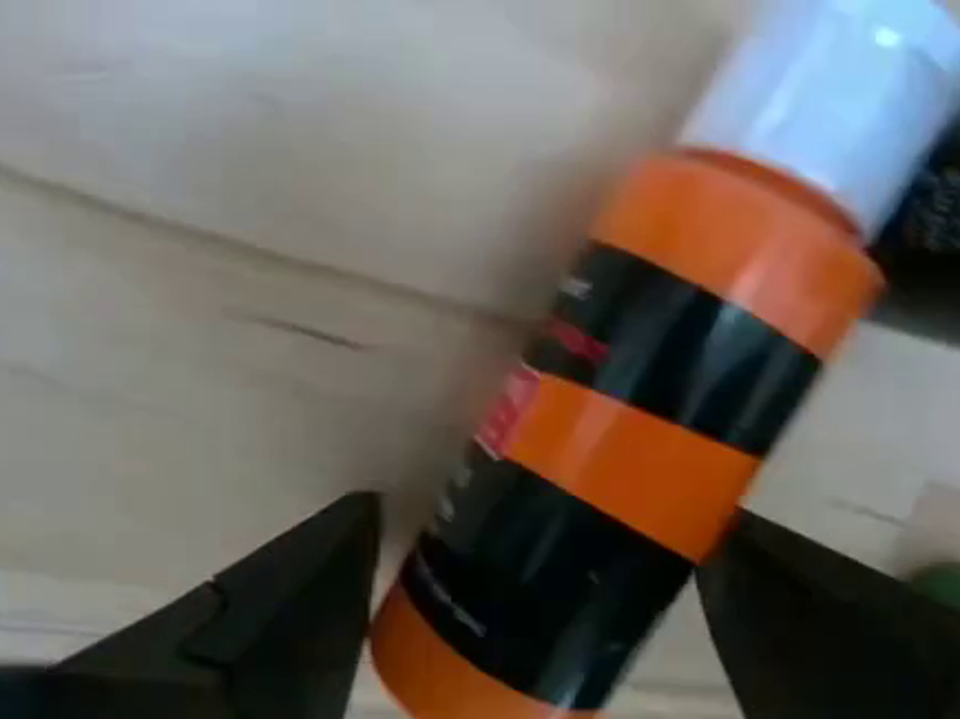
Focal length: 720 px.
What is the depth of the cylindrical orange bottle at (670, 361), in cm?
8.3
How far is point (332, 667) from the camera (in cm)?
8.5
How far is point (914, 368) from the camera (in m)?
0.121
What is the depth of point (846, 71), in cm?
7.5
